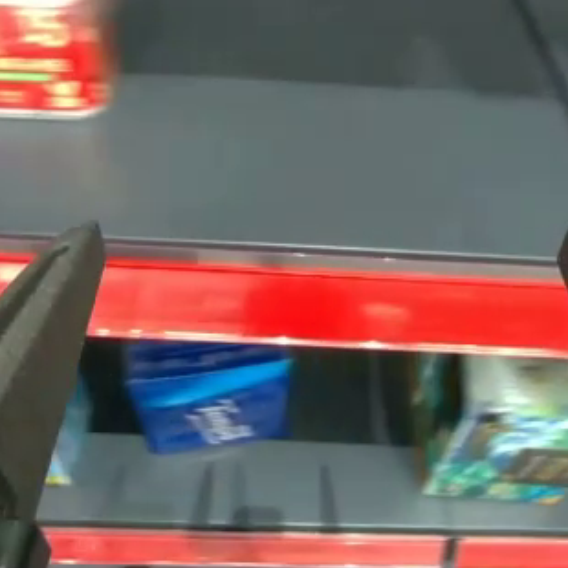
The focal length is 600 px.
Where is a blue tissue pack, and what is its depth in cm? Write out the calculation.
Pixel: (209, 389)
Edges: (132, 397), (286, 397)
Size in pixels = 286 - 132 = 154 px
Physical size ≈ 14.2 cm
Depth = focal length · physical size / size in pixels = 600 · 14.2 / 154 = 55.3 cm
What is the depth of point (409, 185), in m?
0.306
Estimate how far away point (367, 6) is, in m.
0.422
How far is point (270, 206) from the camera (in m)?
0.292
